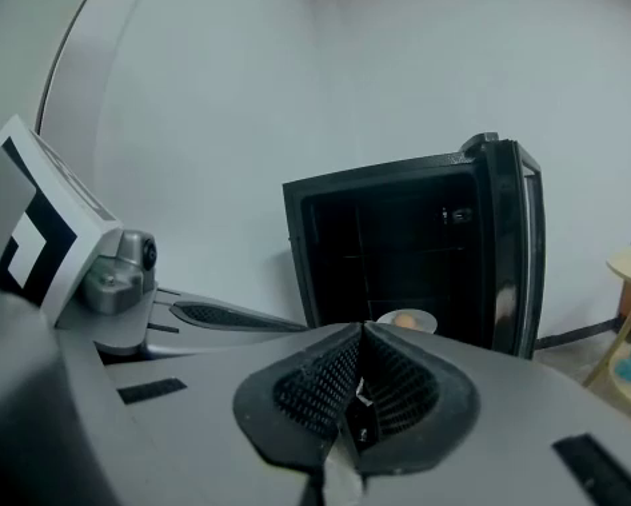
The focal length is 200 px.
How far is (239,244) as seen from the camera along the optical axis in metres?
0.572

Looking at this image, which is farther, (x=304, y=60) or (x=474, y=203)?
(x=304, y=60)

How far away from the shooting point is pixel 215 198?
509 mm

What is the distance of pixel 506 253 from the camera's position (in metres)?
0.209

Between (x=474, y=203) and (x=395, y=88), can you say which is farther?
(x=395, y=88)

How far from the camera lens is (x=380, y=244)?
0.619m

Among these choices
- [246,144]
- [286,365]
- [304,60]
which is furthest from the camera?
[304,60]

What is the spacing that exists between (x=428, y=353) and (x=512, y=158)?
27.8cm

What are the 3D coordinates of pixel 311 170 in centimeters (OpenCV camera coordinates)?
(-2.6, -35.2, 82.5)

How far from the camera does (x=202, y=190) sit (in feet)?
1.569

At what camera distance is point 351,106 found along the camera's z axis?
0.874m

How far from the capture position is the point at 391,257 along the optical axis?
0.617 metres

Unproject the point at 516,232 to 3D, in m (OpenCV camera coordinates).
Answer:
(0.271, -0.017, 0.189)

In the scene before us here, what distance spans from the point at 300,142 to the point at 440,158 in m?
0.650

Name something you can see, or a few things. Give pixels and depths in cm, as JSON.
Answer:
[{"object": "plate", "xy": [427, 322], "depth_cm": 45.5}]

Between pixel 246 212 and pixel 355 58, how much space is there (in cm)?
103.3

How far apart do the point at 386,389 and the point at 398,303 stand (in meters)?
0.618

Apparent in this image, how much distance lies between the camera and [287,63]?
65.8 centimetres
